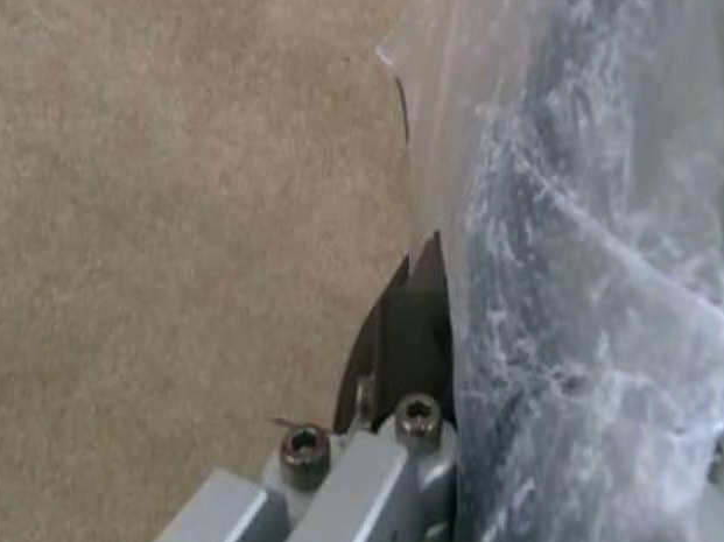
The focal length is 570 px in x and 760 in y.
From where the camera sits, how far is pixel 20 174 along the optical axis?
17.90 inches

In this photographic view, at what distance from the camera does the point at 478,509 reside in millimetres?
98

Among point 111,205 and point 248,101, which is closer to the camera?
point 111,205

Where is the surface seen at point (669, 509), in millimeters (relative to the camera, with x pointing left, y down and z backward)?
(-45, 26, -80)

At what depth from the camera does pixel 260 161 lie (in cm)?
50.9

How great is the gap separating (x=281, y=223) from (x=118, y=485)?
195 mm

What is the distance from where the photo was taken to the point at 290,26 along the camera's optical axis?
22.87 inches

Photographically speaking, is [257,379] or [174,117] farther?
[174,117]

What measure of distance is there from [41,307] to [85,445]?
0.086 meters

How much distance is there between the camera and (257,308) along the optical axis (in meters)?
0.454

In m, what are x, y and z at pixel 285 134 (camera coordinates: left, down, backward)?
(0.069, -0.093, -0.526)

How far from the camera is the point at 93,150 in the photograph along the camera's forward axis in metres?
0.476

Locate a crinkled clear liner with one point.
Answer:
[570,326]

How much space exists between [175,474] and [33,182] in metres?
0.208

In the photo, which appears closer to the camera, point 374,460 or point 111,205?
point 374,460

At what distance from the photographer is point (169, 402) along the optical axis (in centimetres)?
41.1

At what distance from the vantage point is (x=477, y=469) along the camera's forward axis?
10.1 centimetres

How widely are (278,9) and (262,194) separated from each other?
6.85 inches
